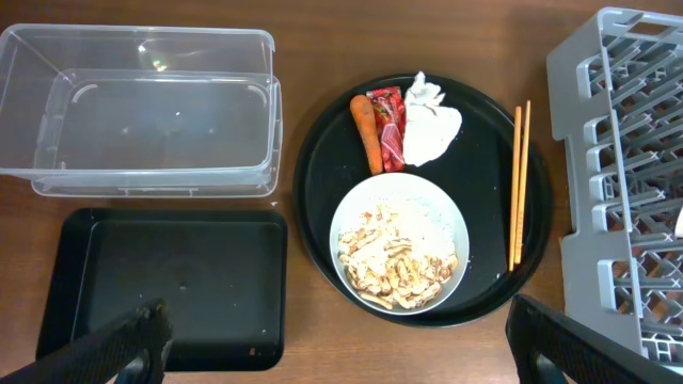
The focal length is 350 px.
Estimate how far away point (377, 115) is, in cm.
51.7
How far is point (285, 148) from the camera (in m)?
0.509
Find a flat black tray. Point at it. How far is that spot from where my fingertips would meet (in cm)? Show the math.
Where the fingertips would meet: at (340, 315), depth ~ 9.5 cm
Flat black tray: at (171, 283), depth ~ 44.8 cm
Ahead = object depth - fingertip depth = 44.8 - 9.5 = 35.3 cm
Right of the fingertips ~ -22.3 cm
Down from the fingertips ~ 8.4 cm
Distance = sqrt(ahead**2 + right**2 + down**2) = sqrt(35.3**2 + (-22.3)**2 + 8.4**2) = 42.6 cm
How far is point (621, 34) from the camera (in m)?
0.501
